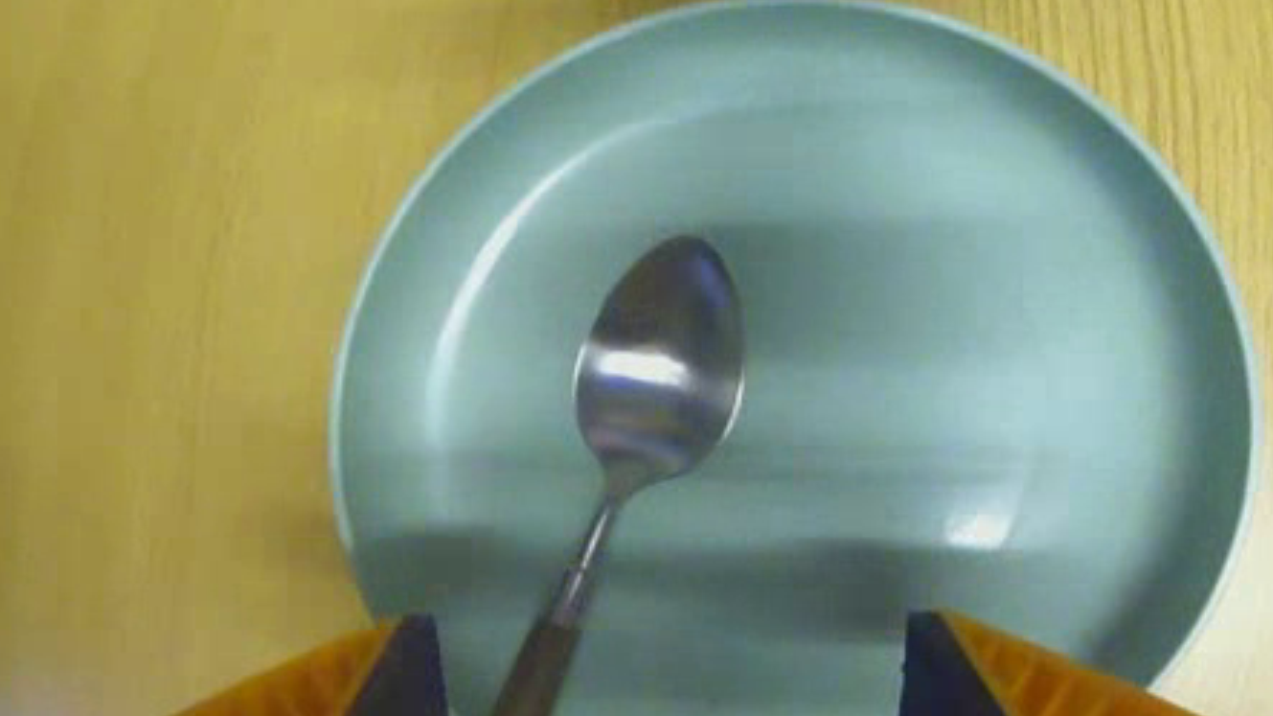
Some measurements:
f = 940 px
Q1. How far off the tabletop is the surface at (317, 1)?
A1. 0 inches

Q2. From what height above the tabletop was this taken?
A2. 8 inches

